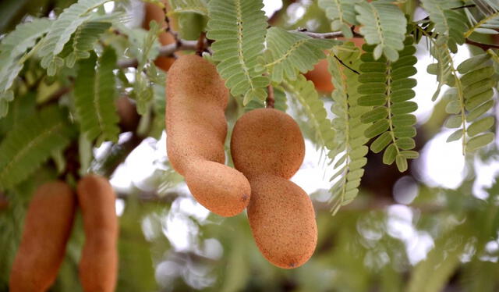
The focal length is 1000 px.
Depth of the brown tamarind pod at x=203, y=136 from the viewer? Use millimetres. 445
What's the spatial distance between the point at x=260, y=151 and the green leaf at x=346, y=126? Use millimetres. 52
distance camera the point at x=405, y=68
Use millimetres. 469
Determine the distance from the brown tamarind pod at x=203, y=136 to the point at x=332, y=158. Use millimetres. 76
